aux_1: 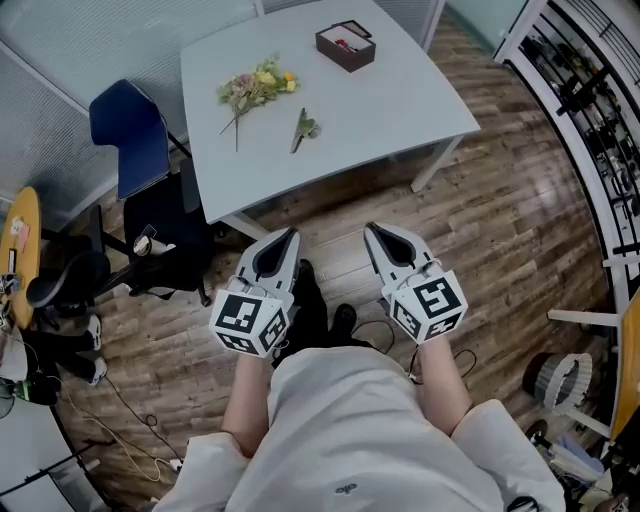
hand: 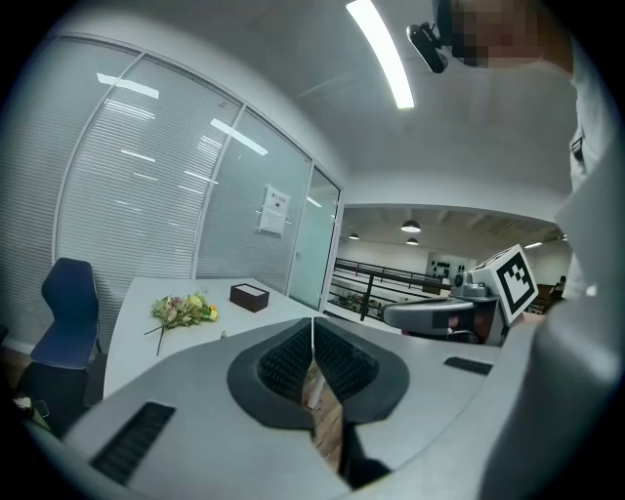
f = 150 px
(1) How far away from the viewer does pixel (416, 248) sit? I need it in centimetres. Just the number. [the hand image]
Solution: 477
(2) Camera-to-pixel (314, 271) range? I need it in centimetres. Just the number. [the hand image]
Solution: 240
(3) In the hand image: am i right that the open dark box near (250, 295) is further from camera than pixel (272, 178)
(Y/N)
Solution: N
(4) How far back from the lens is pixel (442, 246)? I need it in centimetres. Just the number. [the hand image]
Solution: 414
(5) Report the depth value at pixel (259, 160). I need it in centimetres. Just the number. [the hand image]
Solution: 129
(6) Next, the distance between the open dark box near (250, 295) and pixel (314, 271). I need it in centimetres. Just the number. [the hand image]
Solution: 169
